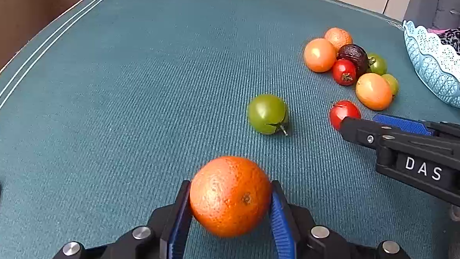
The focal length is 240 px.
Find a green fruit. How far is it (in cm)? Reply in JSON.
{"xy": [267, 112], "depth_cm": 16.7}
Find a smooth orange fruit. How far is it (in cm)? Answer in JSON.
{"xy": [230, 191], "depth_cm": 9.9}
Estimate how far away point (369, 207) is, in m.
0.150
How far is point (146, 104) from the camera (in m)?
0.186
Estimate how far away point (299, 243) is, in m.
0.072
